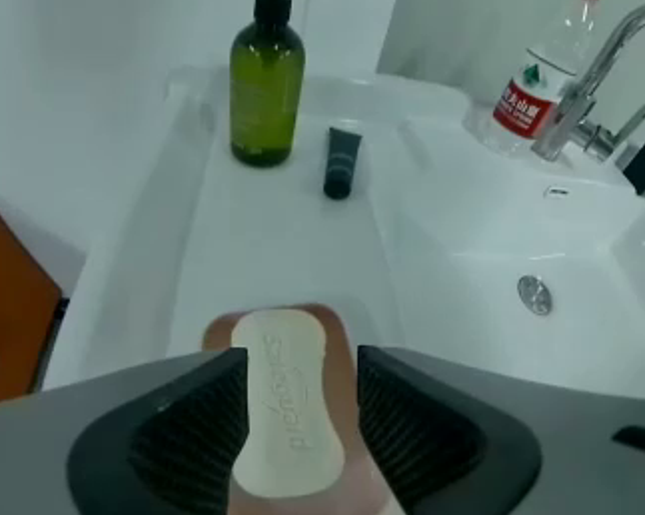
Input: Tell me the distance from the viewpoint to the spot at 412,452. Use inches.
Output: approximately 3.1 in
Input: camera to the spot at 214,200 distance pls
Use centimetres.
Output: approximately 25.4 cm
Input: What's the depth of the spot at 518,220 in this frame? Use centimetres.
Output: approximately 37.4 cm
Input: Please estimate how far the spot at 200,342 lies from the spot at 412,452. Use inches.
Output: approximately 5.8 in
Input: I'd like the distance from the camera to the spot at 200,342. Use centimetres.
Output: approximately 18.5 cm
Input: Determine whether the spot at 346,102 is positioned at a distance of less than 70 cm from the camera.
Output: yes
